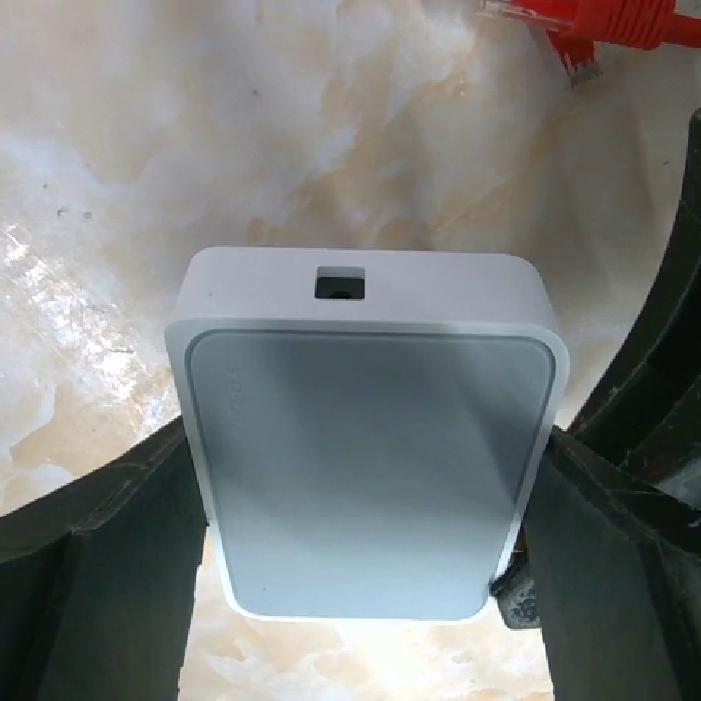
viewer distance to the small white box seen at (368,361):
11 centimeters.
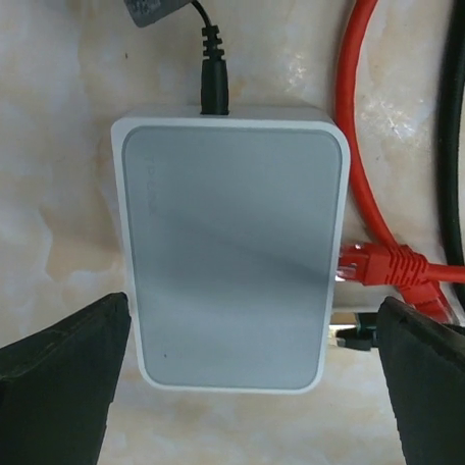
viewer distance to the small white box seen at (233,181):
13 centimeters.
